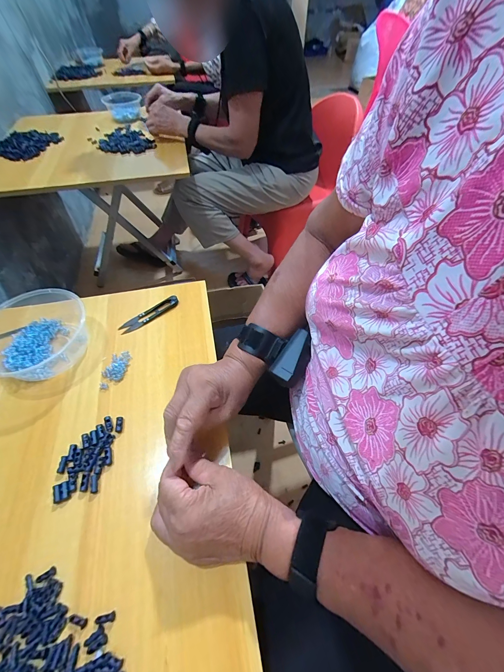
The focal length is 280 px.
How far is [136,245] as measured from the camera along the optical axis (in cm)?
125.6

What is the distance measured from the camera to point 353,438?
229 mm

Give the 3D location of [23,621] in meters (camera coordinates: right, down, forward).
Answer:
(-0.204, 0.255, 0.247)

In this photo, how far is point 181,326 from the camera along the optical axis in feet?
1.47

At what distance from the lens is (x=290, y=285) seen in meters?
0.35

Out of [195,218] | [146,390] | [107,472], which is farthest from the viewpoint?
[195,218]

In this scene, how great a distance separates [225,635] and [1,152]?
1176 millimetres

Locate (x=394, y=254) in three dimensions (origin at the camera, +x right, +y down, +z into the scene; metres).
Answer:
(0.097, -0.056, 0.188)

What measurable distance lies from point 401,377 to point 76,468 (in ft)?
1.16

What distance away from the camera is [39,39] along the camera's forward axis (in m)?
1.00

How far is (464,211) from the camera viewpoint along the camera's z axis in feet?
0.49

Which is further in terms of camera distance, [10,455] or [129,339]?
[129,339]

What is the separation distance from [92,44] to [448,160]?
1820mm

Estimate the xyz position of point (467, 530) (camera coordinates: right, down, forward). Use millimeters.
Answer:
(119, 107, 153)

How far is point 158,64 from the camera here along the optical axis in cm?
136.5

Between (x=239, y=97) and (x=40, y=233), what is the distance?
82.1 centimetres

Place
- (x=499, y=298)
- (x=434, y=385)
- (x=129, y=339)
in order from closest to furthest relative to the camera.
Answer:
(x=499, y=298) < (x=434, y=385) < (x=129, y=339)

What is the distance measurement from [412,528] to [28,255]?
120.2 cm

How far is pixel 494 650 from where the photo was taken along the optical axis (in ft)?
0.53

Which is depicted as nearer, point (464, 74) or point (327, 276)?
point (464, 74)

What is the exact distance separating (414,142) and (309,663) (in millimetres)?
429

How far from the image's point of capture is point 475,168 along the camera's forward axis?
5.74 inches
